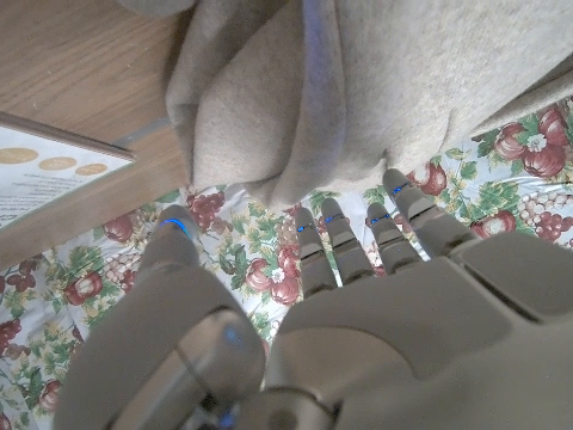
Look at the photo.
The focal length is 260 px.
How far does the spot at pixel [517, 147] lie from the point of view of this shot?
approx. 51.1 cm
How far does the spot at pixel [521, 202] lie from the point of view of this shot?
approx. 51.5 cm
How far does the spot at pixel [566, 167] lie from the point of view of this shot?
approx. 47.8 cm
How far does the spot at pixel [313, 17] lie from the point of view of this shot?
approx. 7.6 cm
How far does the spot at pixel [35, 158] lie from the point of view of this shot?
approx. 26.6 cm
